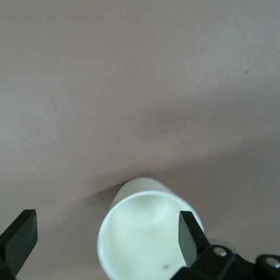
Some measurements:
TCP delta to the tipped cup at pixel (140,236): right 28 mm, down 47 mm and forward 71 mm
